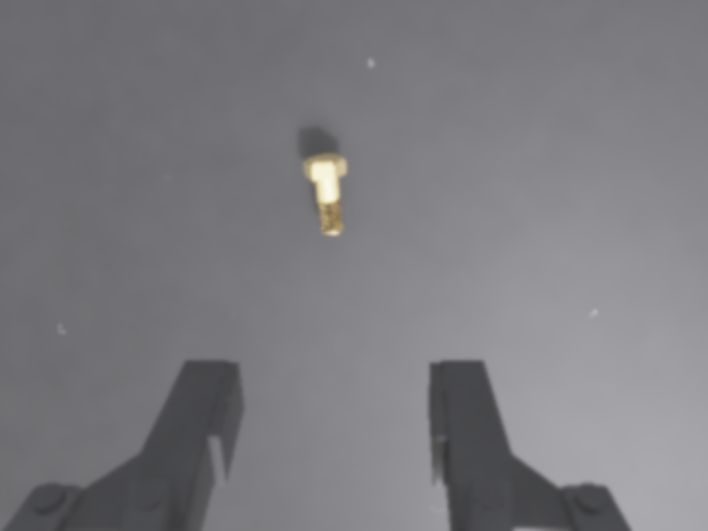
Estimate the distance between the camera and the bolt at (327,190). Tell me briefly.
Answer: I'd estimate 24.2 cm.
Depth of the surface at (369,282) from the viewer? Tell me briefly.
Answer: About 26.7 cm.
From where this photo was taken, how far away is the surface at (396,156)? Tell me briefly.
Answer: It's roughly 24.6 cm from the lens.
How far is the bolt at (327,190) located from the surface at (396,156)? Tell me briefly.
Answer: It comes to 2.8 cm.
